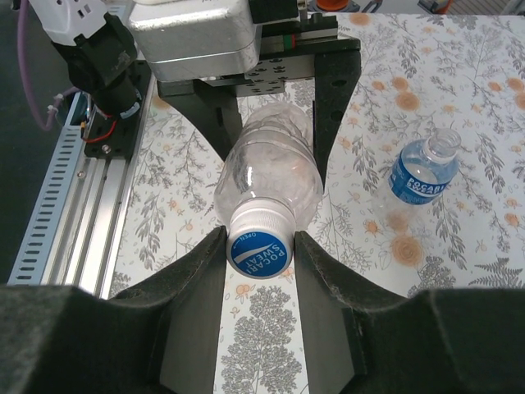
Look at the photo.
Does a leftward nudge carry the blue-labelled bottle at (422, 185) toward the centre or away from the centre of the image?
toward the centre

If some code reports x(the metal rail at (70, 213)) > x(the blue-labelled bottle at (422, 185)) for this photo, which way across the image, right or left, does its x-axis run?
left

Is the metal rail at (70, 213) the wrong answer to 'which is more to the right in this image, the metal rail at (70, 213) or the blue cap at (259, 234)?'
yes

